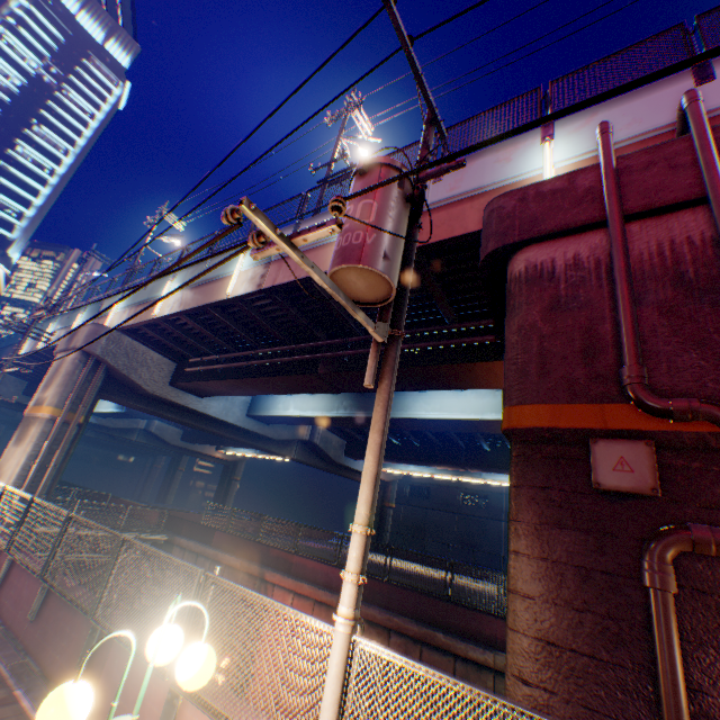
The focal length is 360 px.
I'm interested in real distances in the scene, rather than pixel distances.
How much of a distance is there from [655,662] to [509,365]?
11.4 feet

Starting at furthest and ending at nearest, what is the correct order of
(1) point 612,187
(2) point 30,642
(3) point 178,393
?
(3) point 178,393 → (2) point 30,642 → (1) point 612,187

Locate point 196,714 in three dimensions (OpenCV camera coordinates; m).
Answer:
(-1.86, 4.03, 4.09)

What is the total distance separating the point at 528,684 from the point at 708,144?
7.12 metres

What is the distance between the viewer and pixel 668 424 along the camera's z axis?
13.4 ft

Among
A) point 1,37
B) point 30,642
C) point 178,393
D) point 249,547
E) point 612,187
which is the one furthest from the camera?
point 1,37

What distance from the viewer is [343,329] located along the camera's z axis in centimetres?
1333

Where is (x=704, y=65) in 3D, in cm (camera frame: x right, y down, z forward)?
(623, -531, 650)

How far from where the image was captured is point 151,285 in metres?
17.4

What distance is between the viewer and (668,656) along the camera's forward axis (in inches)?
125

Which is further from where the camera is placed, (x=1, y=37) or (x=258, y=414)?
(x=1, y=37)

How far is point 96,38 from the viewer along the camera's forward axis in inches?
2133

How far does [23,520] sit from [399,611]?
1192 centimetres

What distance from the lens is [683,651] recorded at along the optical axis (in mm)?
3354

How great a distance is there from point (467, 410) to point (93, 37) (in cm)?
7751

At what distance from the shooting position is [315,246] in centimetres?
1103

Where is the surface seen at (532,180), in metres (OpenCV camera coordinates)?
(3.64, -3.78, 7.59)

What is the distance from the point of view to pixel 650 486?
384cm

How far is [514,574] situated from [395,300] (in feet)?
12.1

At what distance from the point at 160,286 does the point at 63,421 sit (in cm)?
723

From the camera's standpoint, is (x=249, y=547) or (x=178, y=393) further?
(x=178, y=393)

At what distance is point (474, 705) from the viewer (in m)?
10.9

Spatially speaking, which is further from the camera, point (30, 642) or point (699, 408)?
point (30, 642)
